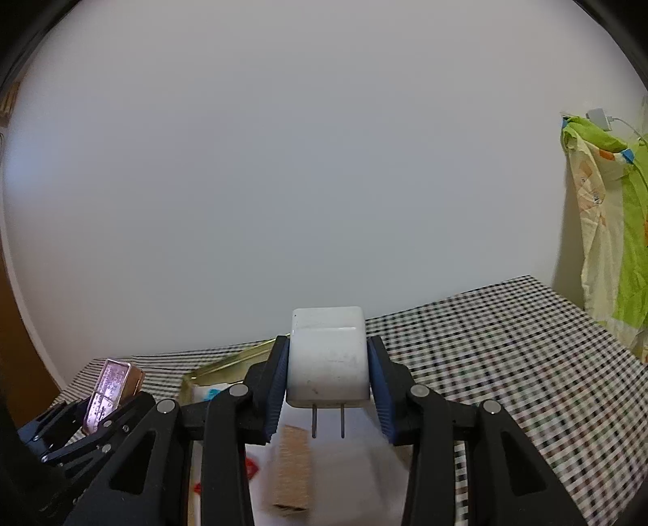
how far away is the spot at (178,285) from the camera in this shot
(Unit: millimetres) about 377 millimetres
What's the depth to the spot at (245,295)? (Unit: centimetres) about 37.8 centimetres
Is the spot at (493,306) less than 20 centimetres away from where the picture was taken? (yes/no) no
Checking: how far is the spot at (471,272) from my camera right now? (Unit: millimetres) about 354 millimetres
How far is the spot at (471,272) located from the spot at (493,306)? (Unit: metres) about 0.069 metres
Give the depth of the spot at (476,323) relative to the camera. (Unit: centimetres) about 29.1 centimetres
